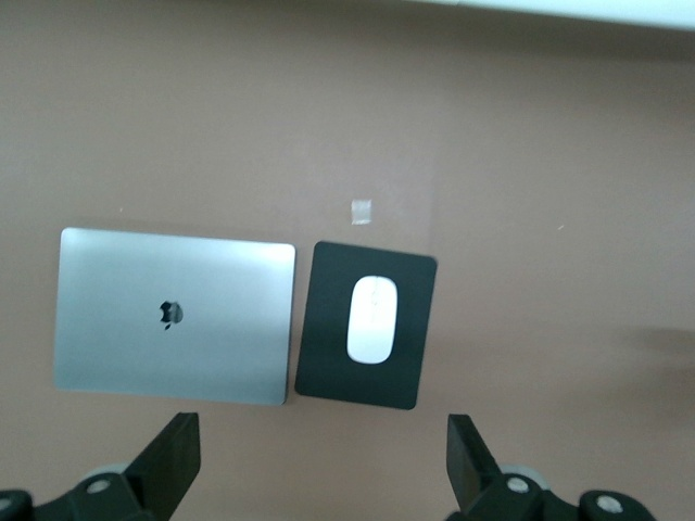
* **depth to the spot at column 238, row 468:** 55.9 centimeters
* **depth to the spot at column 477, row 366:** 55.7 centimeters
* **depth to the spot at column 672, row 385:** 56.0 centimeters
* **depth to the spot at column 244, row 29:** 53.7 centimeters
* **depth to the spot at column 424, row 331:** 55.3 centimeters
* **depth to the spot at column 350, row 301:** 55.1 centimeters
* **sensor-to-spot at column 86, row 475 distance:** 55.7 centimeters
